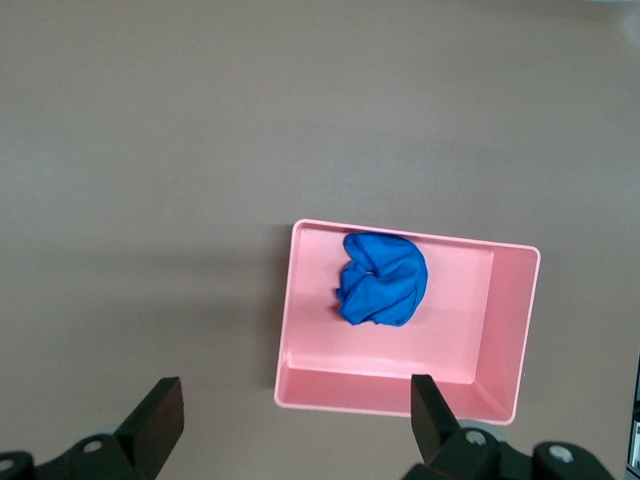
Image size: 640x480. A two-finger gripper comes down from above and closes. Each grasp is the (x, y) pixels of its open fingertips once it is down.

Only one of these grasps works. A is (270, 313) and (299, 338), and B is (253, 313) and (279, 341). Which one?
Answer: A

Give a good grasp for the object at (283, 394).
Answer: [[270, 345], [291, 363]]

